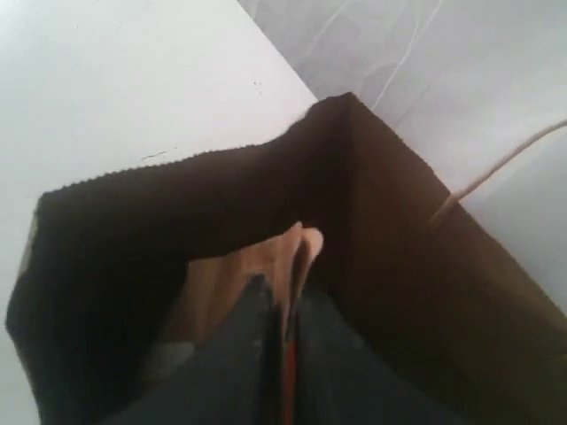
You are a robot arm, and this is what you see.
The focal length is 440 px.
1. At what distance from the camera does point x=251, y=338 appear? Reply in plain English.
Looking through the camera, point x=251, y=338 is about 8.4 cm away.
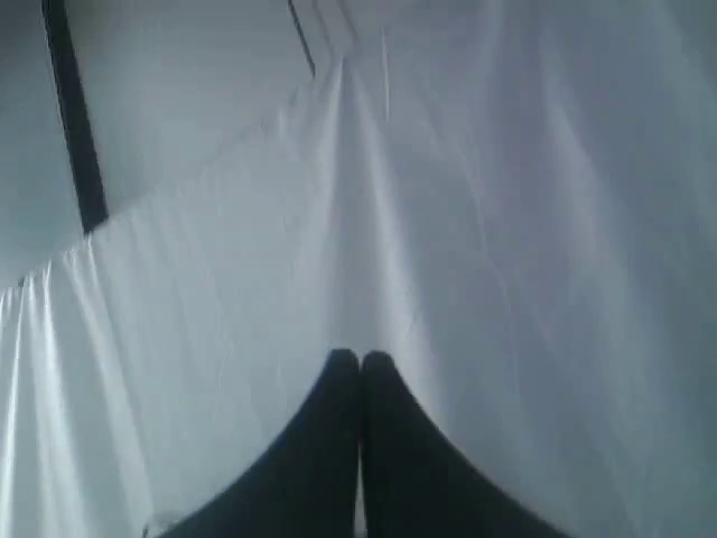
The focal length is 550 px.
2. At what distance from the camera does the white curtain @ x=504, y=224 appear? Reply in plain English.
Looking through the camera, the white curtain @ x=504, y=224 is about 81.6 cm away.
